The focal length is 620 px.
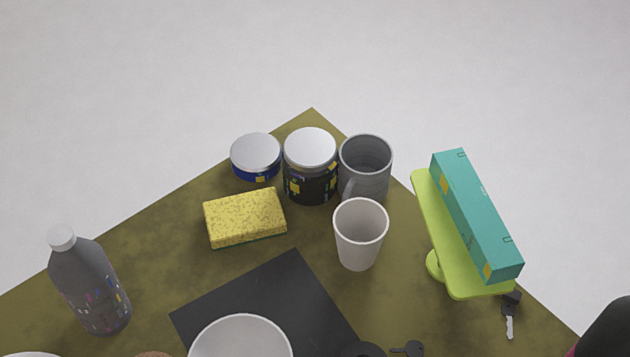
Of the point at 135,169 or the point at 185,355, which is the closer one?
the point at 185,355

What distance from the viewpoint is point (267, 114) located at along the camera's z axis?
6.956 ft

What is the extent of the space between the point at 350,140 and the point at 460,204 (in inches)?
8.92

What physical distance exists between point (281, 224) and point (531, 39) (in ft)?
5.879

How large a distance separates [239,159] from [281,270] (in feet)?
0.644

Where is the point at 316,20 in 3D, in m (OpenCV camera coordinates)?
(0.007, -0.619, 2.429)

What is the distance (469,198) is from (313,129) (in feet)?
0.865

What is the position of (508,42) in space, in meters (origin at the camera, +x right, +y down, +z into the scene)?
(0.736, -0.518, 2.354)

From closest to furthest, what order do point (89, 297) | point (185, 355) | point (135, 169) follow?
point (89, 297) < point (185, 355) < point (135, 169)

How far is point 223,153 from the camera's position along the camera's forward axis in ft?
6.601

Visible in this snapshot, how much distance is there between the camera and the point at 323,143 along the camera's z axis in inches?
36.16

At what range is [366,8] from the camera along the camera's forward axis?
8.123ft

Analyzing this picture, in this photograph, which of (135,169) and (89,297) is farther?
(135,169)

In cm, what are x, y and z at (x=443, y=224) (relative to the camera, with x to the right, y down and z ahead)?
(17.1, 6.1, 82.1)

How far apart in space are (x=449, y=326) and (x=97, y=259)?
1.540 ft

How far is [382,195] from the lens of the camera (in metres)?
0.965

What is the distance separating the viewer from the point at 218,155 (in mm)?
2006

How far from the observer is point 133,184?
193.3cm

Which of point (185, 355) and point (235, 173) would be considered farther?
point (235, 173)

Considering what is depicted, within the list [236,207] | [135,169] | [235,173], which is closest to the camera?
[236,207]

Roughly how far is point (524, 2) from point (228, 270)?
205.5 centimetres

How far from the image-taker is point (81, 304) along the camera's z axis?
0.758 meters

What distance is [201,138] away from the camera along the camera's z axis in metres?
2.051
